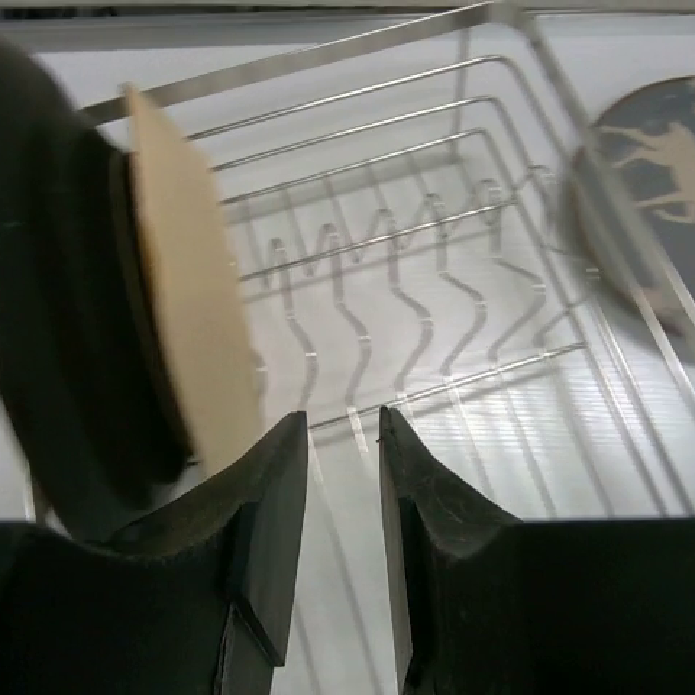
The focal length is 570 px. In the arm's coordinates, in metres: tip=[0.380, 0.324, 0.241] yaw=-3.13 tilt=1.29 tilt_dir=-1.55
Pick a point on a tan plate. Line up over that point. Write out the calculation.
Tan plate: at (187, 304)
Where the gripper would land: (379, 524)
Offset right in the picture ≈ -0.055 m
Offset up in the picture ≈ 0.051 m
Picture right, in the arm's axes = (cos(yaw), sin(yaw)) = (cos(-3.13), sin(-3.13)) = (-1.000, -0.012)
Picture up, in the arm's axes = (-sin(yaw), cos(yaw)) = (0.012, -1.000)
Move = offset right × picture right + offset up × picture up = -0.055 × (-1.000, -0.012) + 0.051 × (0.012, -1.000) = (0.056, -0.050) m
Target = tip + move = (0.380, 0.324) + (0.056, -0.050) = (0.436, 0.274) m
Distance to move = √(0.056² + (-0.050)²) = 0.075 m
Lined up already (within 0.02 m)? 0.075 ≥ 0.02, so no
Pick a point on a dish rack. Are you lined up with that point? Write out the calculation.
Dish rack: at (404, 232)
Where the gripper would land: (379, 524)
Offset right in the picture ≈ 0.022 m
Offset up in the picture ≈ 0.195 m
Picture right, in the arm's axes = (cos(yaw), sin(yaw)) = (cos(-3.13), sin(-3.13)) = (-1.000, -0.012)
Picture up, in the arm's axes = (-sin(yaw), cos(yaw)) = (0.012, -1.000)
Move = offset right × picture right + offset up × picture up = 0.022 × (-1.000, -0.012) + 0.195 × (0.012, -1.000) = (-0.020, -0.195) m
Target = tip + move = (0.380, 0.324) + (-0.020, -0.195) = (0.360, 0.129) m
Distance to move = √((-0.020)² + (-0.195)²) = 0.196 m
Lined up (within 0.02 m)? 0.196 ≥ 0.02, so no
